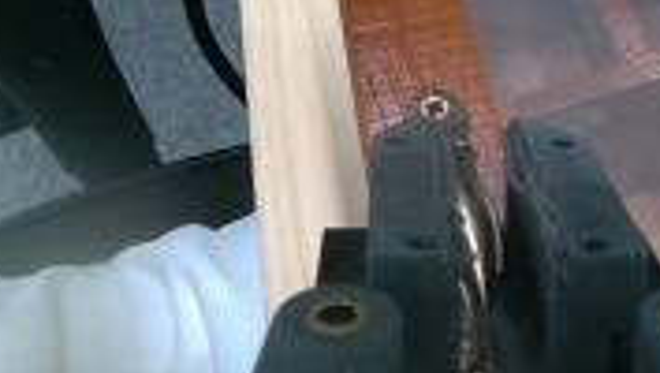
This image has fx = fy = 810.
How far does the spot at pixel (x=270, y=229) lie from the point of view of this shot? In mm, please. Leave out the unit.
268
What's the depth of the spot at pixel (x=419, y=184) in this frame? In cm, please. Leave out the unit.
9.1
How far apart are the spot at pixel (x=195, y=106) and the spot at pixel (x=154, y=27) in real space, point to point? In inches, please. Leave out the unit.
9.2
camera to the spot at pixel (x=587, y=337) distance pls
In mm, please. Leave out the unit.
79
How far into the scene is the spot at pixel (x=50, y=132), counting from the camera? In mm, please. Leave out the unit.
512
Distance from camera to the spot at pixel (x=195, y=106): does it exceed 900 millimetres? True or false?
True.
